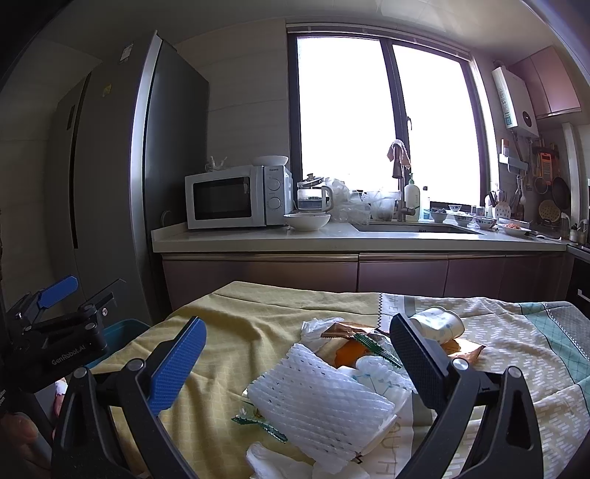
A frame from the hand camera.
The kitchen counter at (332, 240) is further than the green plastic strip at (376, 348) by how much?

About 50.0 cm.

The cloth-covered table at (229, 332) is further than the tipped paper cup at (439, 322) by how much?

About 8.2 cm.

The spot at (151, 270) is further than the orange wrapper at (349, 352) by how much?

About 51.2 cm.

The spot at (212, 226) is further than the brown wrapper at (467, 352) by how much?

About 69.5 cm.

The microwave at (236, 197) is further than the blue bin at (120, 330) by how much?

About 46.7 cm.

Which is nearer to the camera, would you say: the spot at (260, 123) or the spot at (388, 263)?

The spot at (388, 263).

Determine whether the bowl at (307, 221) is positioned at a distance of less than 35 cm from the camera.

No.

